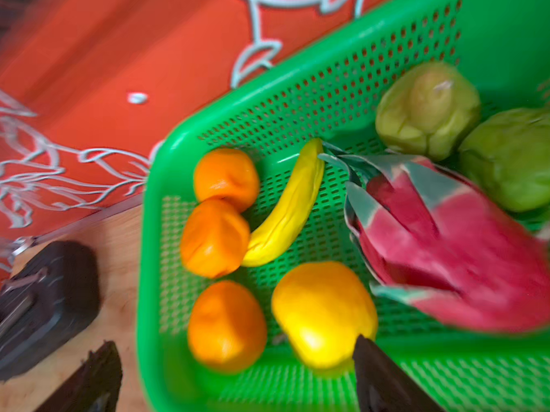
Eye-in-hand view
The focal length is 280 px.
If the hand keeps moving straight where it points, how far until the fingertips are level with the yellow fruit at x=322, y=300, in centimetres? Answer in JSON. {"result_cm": 8.2}
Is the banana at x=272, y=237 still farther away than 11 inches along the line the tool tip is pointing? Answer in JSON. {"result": false}
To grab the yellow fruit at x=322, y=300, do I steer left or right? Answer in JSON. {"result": "right"}
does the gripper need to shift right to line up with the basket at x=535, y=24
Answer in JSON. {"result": true}
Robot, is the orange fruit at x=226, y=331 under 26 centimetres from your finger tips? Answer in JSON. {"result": true}
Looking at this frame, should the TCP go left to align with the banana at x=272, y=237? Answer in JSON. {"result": false}
